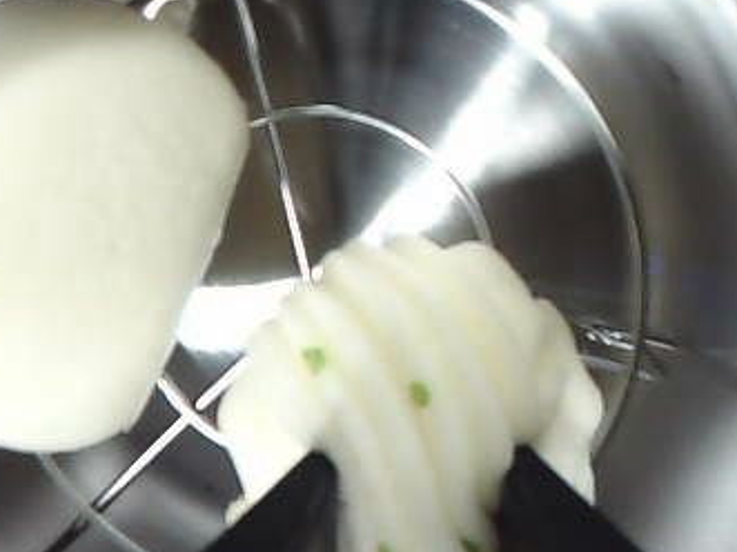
quick check: the smooth plain bun at <36, 217> or the point at <297, 521> closer to cam?
the point at <297, 521>
Check whether the distance from the camera to the point at <606, 504> is below 40 cm.
yes
How far from the smooth plain bun at <36, 217> is the point at <132, 350>?
2.4 cm
How far into the scene is the point at <85, 430>, counting from the camera?
14.7 cm
What's the length of the vector from the point at <348, 261> to the point at <85, 430>?
4.8 cm
Say the depth of the point at <272, 475>.
12.8 cm
Tell me the distance from the viewpoint to the point at <134, 105>.
13.1 cm
How far is the point at <132, 350> from where the picture was taken?
14.4 cm
